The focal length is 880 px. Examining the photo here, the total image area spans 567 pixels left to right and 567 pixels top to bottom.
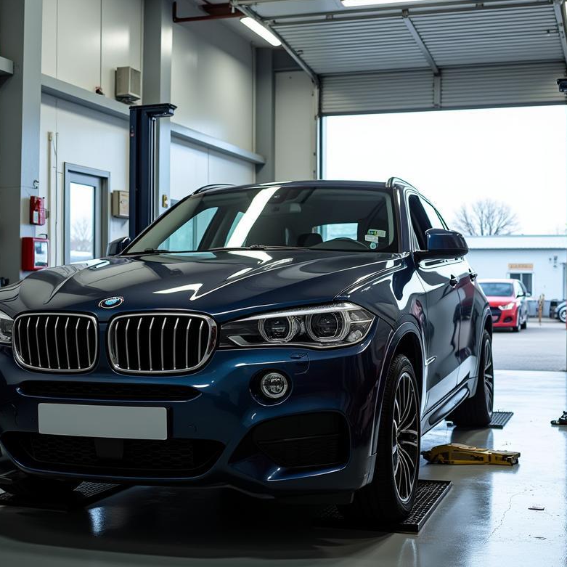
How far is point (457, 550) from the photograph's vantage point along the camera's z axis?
10.7 ft

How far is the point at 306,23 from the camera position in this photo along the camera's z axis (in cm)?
1255

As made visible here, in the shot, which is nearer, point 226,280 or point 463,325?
point 226,280

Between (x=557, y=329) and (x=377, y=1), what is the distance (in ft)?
54.7

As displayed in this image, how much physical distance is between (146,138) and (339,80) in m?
6.79

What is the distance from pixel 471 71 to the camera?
1433cm

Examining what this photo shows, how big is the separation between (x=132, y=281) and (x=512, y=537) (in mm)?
1819

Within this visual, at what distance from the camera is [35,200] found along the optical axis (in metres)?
9.02

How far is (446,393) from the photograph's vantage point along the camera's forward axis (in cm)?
465

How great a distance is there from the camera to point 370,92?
588 inches

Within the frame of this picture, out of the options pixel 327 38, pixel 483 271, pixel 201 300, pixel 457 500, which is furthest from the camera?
pixel 483 271

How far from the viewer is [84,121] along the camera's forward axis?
10.3 meters

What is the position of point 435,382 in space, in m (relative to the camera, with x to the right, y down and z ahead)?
(0.74, 0.48, 4.26)

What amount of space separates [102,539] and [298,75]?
12841mm

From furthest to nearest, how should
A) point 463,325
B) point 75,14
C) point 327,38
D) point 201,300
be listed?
point 327,38
point 75,14
point 463,325
point 201,300

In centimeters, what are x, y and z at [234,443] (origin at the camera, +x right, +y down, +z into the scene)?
(-17, 54, 298)

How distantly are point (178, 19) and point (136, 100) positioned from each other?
2046 millimetres

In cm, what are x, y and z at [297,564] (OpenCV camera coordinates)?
(5, 99, 308)

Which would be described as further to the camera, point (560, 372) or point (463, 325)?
point (560, 372)

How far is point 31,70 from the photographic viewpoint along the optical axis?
899 centimetres

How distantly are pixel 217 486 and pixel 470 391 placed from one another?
115 inches

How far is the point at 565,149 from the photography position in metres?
13.4
